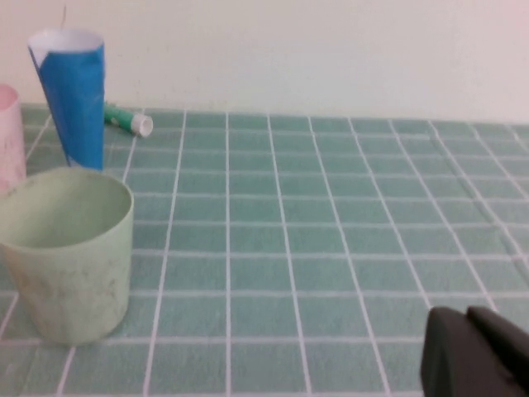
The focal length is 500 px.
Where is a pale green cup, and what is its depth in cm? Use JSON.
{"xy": [68, 253], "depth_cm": 26.1}
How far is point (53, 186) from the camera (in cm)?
31.9
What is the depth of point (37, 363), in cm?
30.7
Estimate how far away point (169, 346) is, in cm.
32.5
